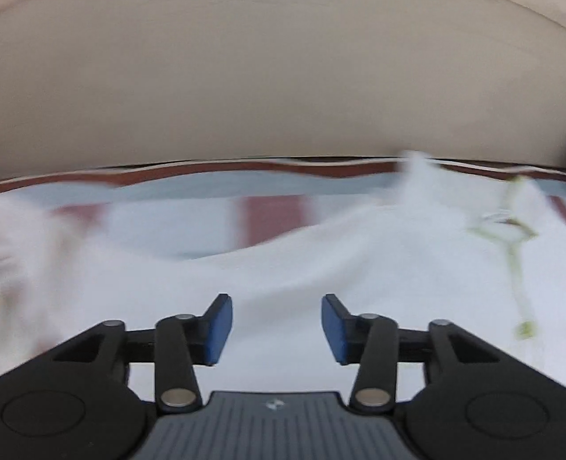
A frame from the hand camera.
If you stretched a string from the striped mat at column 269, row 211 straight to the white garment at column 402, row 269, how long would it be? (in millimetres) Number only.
148
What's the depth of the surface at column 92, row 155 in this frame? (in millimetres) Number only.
345
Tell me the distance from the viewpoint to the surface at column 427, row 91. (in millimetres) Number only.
324
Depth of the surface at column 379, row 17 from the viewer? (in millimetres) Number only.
263
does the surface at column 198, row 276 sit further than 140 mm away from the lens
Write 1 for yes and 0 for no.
1
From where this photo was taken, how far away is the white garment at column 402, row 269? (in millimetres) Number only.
306
